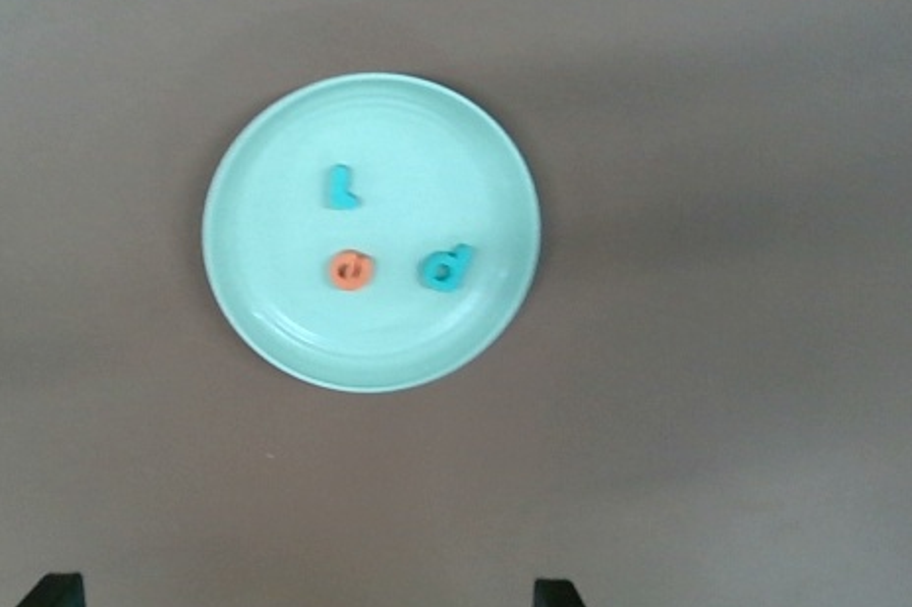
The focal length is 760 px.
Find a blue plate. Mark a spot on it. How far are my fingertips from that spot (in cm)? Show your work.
Where the fingertips would meet: at (316, 596), depth ~ 16.4 cm
Blue plate: at (433, 179), depth ~ 46.0 cm
Forward = object depth - fingertip depth = 46.0 - 16.4 = 29.6 cm
Right of the fingertips ~ 5.1 cm
Down from the fingertips ~ -14.4 cm
Total distance = sqrt(forward**2 + right**2 + down**2) = sqrt(29.6**2 + 5.1**2 + (-14.4)**2) = 33.3 cm
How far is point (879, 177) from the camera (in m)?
0.478
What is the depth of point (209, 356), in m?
0.507
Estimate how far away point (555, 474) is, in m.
0.559
